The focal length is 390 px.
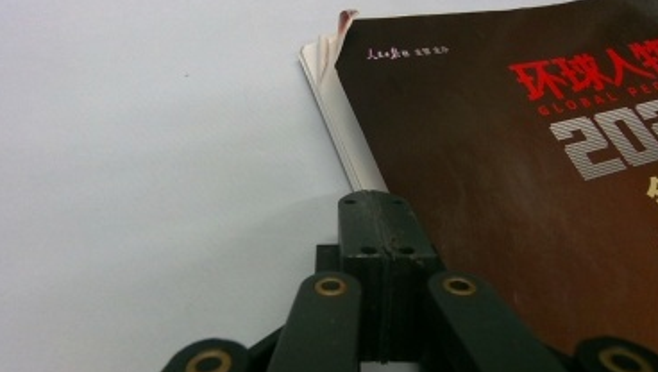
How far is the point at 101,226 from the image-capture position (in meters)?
0.148

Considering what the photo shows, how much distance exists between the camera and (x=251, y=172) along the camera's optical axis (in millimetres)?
165

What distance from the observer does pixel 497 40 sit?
20.0 centimetres

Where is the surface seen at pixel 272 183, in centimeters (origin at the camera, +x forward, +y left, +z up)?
(16.4, 2.3, 0.1)

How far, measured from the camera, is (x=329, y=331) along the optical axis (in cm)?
6.2

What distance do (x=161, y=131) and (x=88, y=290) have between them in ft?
0.230

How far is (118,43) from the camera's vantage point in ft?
0.624

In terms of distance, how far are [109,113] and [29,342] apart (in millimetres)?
94

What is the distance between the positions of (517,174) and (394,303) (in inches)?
4.30

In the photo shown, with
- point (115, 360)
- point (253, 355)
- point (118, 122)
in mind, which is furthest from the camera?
point (118, 122)

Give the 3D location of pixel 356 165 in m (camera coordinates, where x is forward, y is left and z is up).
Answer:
(0.165, -0.012, 0.009)

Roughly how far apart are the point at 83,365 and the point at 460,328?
4.92 inches

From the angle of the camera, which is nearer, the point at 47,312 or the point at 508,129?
the point at 47,312

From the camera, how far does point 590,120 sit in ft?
0.590

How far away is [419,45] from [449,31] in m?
0.021

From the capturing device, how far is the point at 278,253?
0.150 m

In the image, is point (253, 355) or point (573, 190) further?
point (573, 190)

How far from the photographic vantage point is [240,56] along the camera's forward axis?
19.4cm

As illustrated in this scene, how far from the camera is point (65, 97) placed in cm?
17.3

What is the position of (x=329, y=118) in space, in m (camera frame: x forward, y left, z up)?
(0.177, -0.001, 0.030)

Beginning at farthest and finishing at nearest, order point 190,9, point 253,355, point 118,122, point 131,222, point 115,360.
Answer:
point 190,9 > point 118,122 > point 131,222 > point 115,360 > point 253,355

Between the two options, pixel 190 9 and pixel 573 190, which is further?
pixel 190 9

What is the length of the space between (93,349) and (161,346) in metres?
0.021
